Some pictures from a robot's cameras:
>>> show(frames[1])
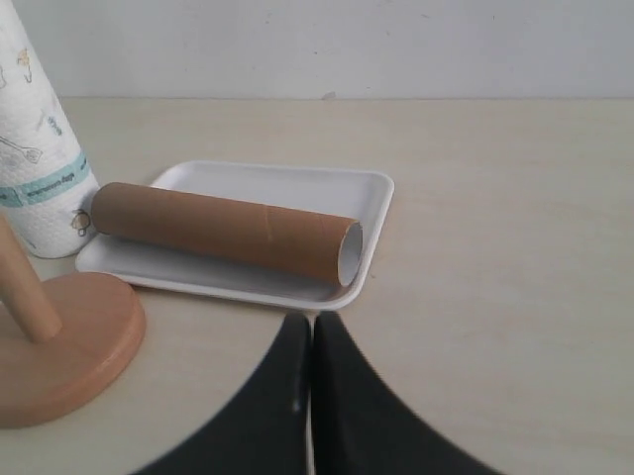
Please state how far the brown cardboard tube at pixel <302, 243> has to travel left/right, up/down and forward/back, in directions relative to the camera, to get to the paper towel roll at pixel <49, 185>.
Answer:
left: 8.9 inches, up: 1.9 inches and forward: 3.1 inches
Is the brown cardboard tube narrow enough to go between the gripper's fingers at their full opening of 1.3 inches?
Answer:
no
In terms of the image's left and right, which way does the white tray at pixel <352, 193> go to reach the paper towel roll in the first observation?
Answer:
left
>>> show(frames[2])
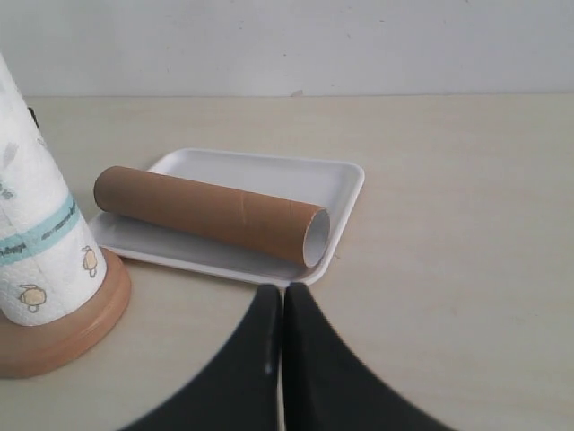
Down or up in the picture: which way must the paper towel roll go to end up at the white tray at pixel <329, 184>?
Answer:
up
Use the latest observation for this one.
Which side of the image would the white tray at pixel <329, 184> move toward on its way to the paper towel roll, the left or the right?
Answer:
left
